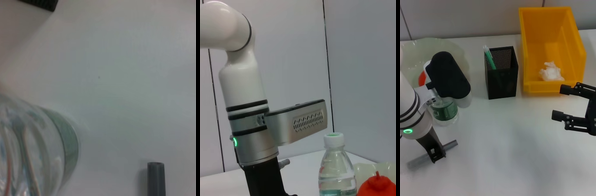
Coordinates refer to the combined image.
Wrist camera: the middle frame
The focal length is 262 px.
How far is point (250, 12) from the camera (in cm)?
85.5
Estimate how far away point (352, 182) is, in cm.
40.5
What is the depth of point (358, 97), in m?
0.852
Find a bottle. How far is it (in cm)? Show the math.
Position in the image: (334, 178)
Endpoints: (319, 170), (354, 170)
Apparent size = 354 − 319 = 35 px
Actual size ≈ 5.5 cm
Depth = focal length × actual size / apparent size = 262 × 5.5 / 35 = 41.2 cm
